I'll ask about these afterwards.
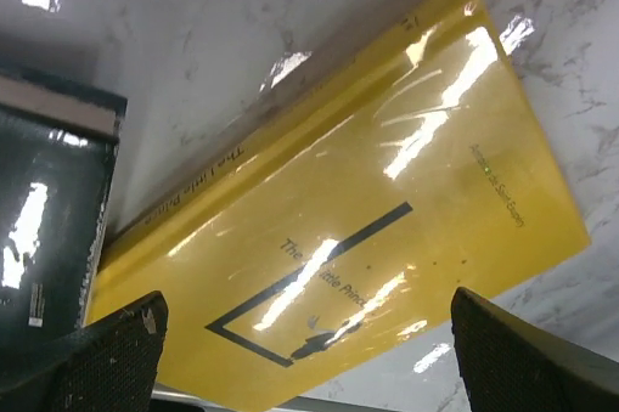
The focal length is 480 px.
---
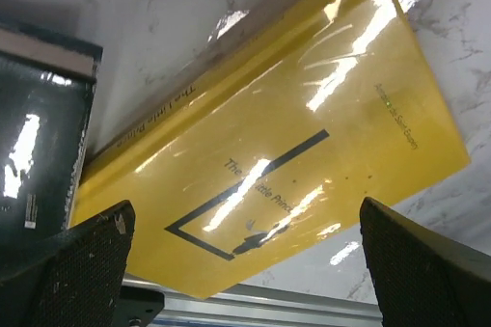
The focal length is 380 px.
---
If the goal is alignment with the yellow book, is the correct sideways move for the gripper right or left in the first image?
Right.

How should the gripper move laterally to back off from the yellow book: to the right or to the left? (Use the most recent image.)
Left.

